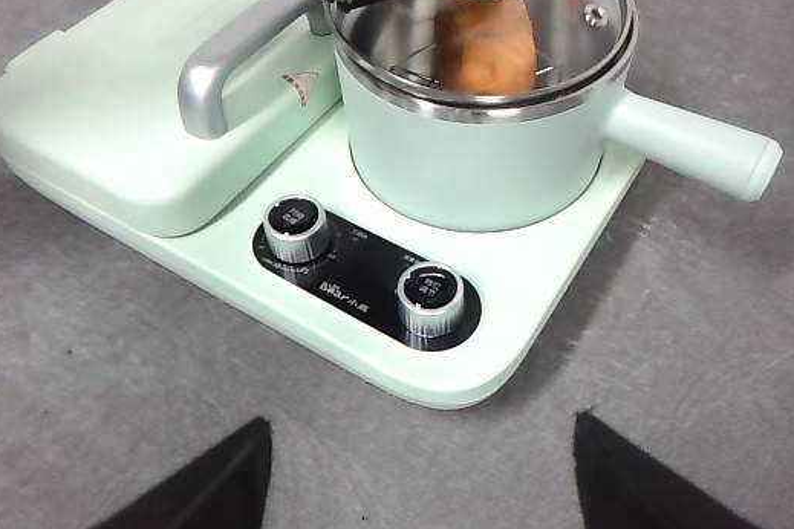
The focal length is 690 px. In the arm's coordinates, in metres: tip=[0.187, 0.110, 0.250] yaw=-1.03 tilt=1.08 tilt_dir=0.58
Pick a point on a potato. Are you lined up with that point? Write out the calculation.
Potato: at (485, 48)
Where the gripper would land, going straight down: below the picture
Offset right in the picture ≈ 0.025 m
Offset up in the picture ≈ 0.256 m
Picture right, in the arm's axes = (cos(yaw), sin(yaw)) = (cos(-1.03), sin(-1.03)) = (0.515, -0.857)
Picture up, in the arm's axes = (-sin(yaw), cos(yaw)) = (0.857, 0.515)
Move = offset right · picture right + offset up · picture up = 0.025 · (0.515, -0.857) + 0.256 · (0.857, 0.515) = (0.232, 0.110) m
Target = tip + move = (0.187, 0.110) + (0.232, 0.110) = (0.419, 0.220) m
Distance to move = √(0.232² + 0.110²) = 0.257 m
Lined up (within 0.02 m)? 0.257 ≥ 0.02, so no
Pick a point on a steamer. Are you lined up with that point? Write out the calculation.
Steamer: at (476, 139)
Where the gripper would land, going straight down: below the picture
Offset right in the picture ≈ 0.019 m
Offset up in the picture ≈ 0.202 m
Picture right, in the arm's axes = (cos(yaw), sin(yaw)) = (cos(-1.03), sin(-1.03)) = (0.515, -0.857)
Picture up, in the arm's axes = (-sin(yaw), cos(yaw)) = (0.857, 0.515)
Move = offset right · picture right + offset up · picture up = 0.019 · (0.515, -0.857) + 0.202 · (0.857, 0.515) = (0.183, 0.088) m
Target = tip + move = (0.187, 0.110) + (0.183, 0.088) = (0.370, 0.198) m
Distance to move = √(0.183² + 0.088²) = 0.203 m
Lined up (within 0.02 m)? 0.203 ≥ 0.02, so no
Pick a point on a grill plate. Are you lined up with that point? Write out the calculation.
Grill plate: at (117, 107)
Where the gripper would land, going straight down: below the picture
Offset right in the picture ≈ -0.184 m
Offset up in the picture ≈ 0.269 m
Picture right, in the arm's axes = (cos(yaw), sin(yaw)) = (cos(-1.03), sin(-1.03)) = (0.515, -0.857)
Picture up, in the arm's axes = (-sin(yaw), cos(yaw)) = (0.857, 0.515)
Move = offset right · picture right + offset up · picture up = -0.184 · (0.515, -0.857) + 0.269 · (0.857, 0.515) = (0.136, 0.296) m
Target = tip + move = (0.187, 0.110) + (0.136, 0.296) = (0.323, 0.406) m
Distance to move = √(0.136² + 0.296²) = 0.326 m
Lined up (within 0.02 m)? 0.326 ≥ 0.02, so no
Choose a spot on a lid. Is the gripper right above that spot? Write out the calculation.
Lid: at (583, 0)
Where the gripper would land, going straight down: below the picture
Offset right in the picture ≈ 0.078 m
Offset up in the picture ≈ 0.287 m
Picture right, in the arm's axes = (cos(yaw), sin(yaw)) = (cos(-1.03), sin(-1.03)) = (0.515, -0.857)
Picture up, in the arm's axes = (-sin(yaw), cos(yaw)) = (0.857, 0.515)
Move = offset right · picture right + offset up · picture up = 0.078 · (0.515, -0.857) + 0.287 · (0.857, 0.515) = (0.286, 0.081) m
Target = tip + move = (0.187, 0.110) + (0.286, 0.081) = (0.473, 0.191) m
Distance to move = √(0.286² + 0.081²) = 0.297 m
Lined up (within 0.02 m)? 0.297 ≥ 0.02, so no
